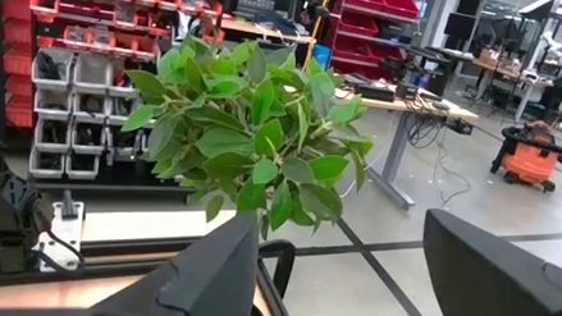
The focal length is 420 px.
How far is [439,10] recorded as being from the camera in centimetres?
535.7

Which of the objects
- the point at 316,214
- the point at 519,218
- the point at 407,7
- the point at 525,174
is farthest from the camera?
the point at 407,7

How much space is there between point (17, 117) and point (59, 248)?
211.3 cm

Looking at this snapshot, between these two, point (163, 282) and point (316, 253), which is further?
point (316, 253)

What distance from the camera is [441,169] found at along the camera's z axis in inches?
148.84

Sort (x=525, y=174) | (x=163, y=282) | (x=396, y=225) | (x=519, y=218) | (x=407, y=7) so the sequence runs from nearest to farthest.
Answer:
(x=163, y=282) → (x=396, y=225) → (x=519, y=218) → (x=525, y=174) → (x=407, y=7)

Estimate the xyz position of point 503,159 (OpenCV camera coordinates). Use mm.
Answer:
(2132, 12, 3852)

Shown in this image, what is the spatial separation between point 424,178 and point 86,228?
3.187 meters

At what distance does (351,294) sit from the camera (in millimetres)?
1998

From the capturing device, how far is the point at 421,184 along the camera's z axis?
11.104 feet

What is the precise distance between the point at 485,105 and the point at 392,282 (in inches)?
168.97

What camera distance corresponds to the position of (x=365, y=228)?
2.595 m

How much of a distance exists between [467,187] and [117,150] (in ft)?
9.276

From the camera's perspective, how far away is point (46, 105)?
2.040 m

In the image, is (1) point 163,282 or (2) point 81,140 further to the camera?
(2) point 81,140

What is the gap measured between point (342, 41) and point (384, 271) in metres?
3.381

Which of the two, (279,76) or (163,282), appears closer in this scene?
(163,282)

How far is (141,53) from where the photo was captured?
2066 millimetres

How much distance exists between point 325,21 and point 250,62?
15.398 feet

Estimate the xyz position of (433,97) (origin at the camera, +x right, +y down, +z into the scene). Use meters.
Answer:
(1.090, -0.430, 2.905)

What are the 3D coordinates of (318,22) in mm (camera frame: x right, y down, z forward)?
(412, -1487, 4512)

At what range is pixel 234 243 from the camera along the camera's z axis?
8.4 cm

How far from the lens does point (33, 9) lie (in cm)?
194.1
